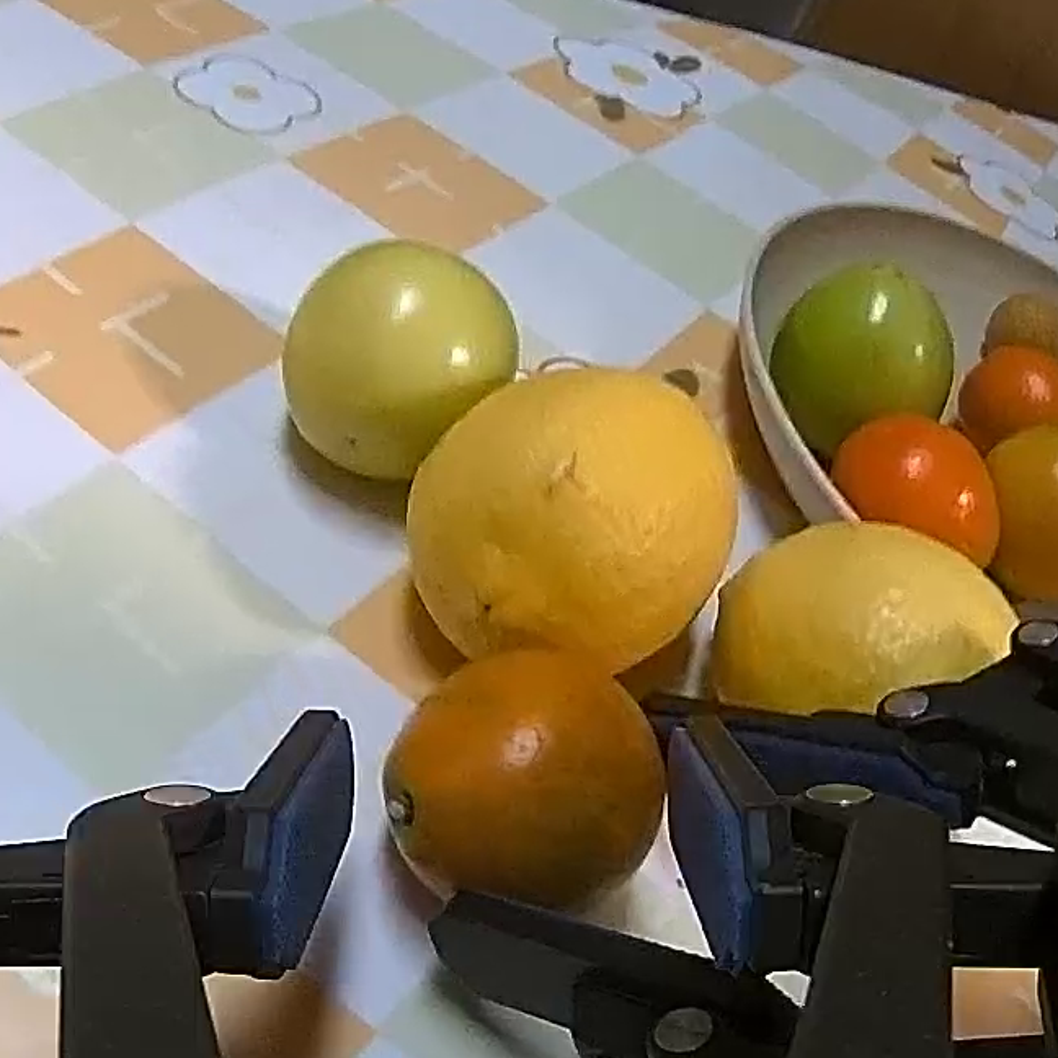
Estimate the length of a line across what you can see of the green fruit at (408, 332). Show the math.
Real size: about 4.8 cm
Endpoints: (300, 440), (475, 267)
Size in pixels = sqrt((475 - 300)^2 + (440 - 267)^2) = 246 px
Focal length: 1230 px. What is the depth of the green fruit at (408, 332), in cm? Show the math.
Distance = focal length * real size / size in pixels = 1230 * 4.8 / 246 = 24.0 cm
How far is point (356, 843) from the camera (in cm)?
19.4
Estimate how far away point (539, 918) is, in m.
0.156
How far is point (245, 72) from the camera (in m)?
0.346
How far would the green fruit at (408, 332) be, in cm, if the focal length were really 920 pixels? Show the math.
Distance = focal length * real size / size in pixels = 920 * 4.8 / 246 = 18.0 cm
